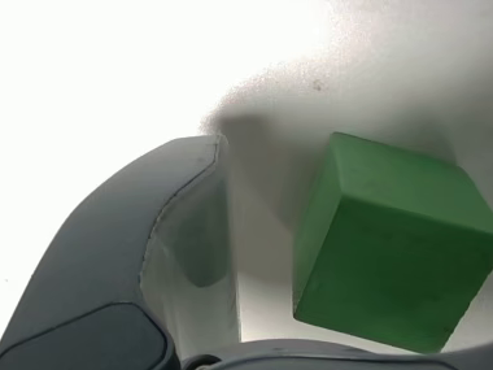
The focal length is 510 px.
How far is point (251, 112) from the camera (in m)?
0.150
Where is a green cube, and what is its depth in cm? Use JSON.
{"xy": [400, 239], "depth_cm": 11.8}
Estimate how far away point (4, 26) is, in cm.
14.8
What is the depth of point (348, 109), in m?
0.146
